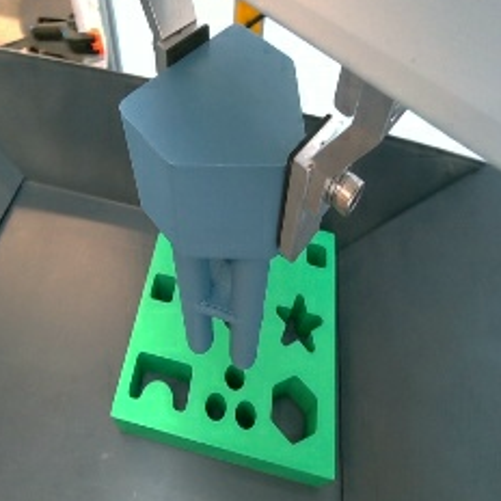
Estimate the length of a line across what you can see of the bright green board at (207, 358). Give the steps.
Physical span: about 23.2 cm
Edges: (126, 358), (333, 358)
Span in pixels = 333 - 126 = 207 px
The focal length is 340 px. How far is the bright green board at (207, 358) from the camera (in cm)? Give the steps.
Depth = focal length * physical span / span in pixels = 340 * 23.2 / 207 = 38.1 cm
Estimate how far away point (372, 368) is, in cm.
39.5
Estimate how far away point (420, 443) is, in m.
0.329
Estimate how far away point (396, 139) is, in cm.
40.9
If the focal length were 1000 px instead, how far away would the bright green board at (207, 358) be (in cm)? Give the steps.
Depth = focal length * physical span / span in pixels = 1000 * 23.2 / 207 = 112.1 cm
